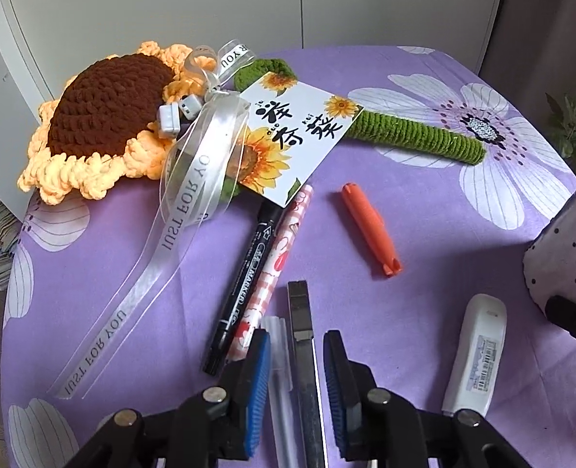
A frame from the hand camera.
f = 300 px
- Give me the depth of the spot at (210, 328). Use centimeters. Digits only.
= 15.3
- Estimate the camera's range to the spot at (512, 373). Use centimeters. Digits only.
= 12.2
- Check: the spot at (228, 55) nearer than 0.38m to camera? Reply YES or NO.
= YES
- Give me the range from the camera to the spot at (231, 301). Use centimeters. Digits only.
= 15.3
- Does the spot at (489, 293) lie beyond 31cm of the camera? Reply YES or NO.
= NO
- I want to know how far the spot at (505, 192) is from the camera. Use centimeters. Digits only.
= 19.9
